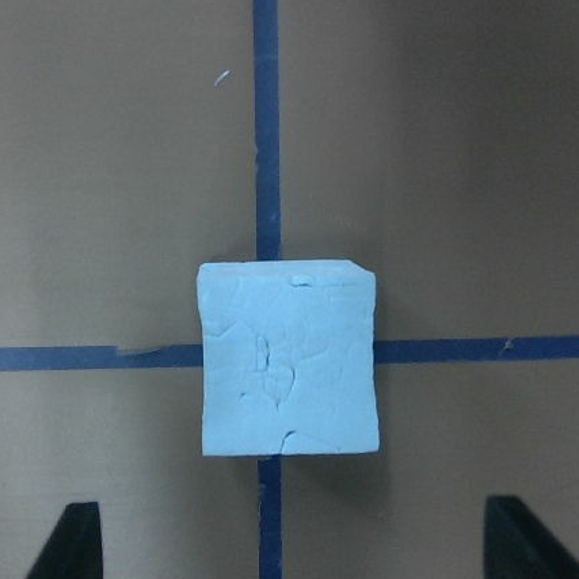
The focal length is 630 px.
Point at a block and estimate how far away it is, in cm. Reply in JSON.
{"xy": [288, 324], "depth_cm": 20.4}
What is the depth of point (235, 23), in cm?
24.9
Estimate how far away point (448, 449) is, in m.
0.272
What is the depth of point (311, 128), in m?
0.254
